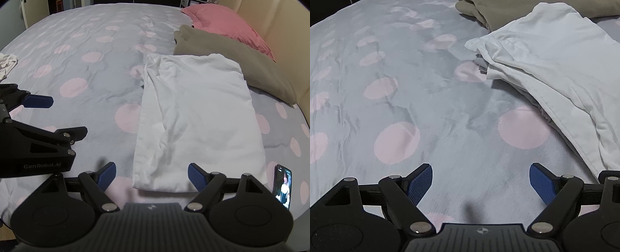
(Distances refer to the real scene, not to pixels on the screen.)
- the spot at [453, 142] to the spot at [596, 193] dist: 18cm
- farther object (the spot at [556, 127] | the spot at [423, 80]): the spot at [423, 80]
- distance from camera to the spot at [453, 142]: 24cm
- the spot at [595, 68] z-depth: 26cm
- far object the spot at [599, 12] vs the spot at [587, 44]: the spot at [599, 12]
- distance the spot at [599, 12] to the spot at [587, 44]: 25cm
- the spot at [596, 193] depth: 9cm
